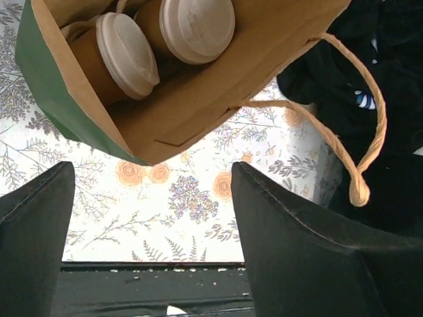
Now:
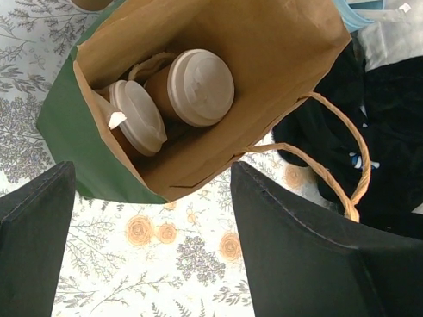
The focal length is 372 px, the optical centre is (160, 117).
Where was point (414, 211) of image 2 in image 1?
[416, 152]
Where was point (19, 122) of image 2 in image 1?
out of view
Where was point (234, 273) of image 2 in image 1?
[228, 211]
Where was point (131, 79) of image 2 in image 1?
[120, 10]
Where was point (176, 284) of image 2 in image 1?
[168, 223]
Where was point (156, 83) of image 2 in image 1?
[148, 13]
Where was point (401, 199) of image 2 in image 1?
[403, 140]
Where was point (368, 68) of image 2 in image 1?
out of view
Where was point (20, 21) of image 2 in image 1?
out of view
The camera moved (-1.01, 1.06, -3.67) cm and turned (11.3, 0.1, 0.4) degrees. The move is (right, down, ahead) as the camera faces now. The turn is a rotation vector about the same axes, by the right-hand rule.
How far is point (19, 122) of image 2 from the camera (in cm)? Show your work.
Match in image 1: out of view, so can't triangulate
Depth ≈ 44.7 cm
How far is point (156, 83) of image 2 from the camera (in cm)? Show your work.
Match in image 1: (148, 13)
Lens distortion: small
Corrected for the turn = (148, 13) rotated by (-11.3, -0.1, -0.4) degrees = (147, 89)
Disparity in x = 147 - 156 = -9 px, too small to triangulate
Depth ≈ 42.5 cm
